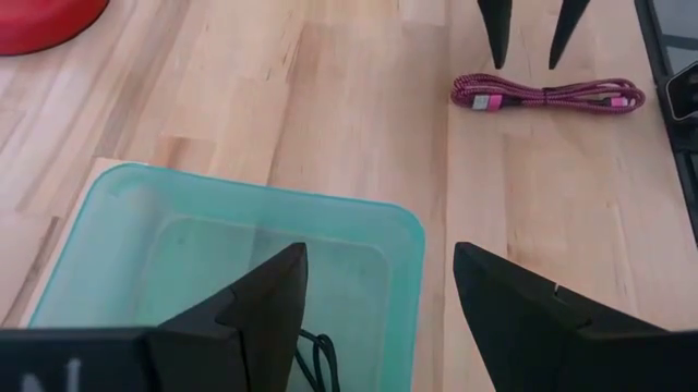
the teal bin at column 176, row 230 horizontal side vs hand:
left
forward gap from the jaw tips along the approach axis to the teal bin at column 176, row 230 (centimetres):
13.4
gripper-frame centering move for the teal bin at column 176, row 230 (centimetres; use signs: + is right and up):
(-13.7, -5.2)
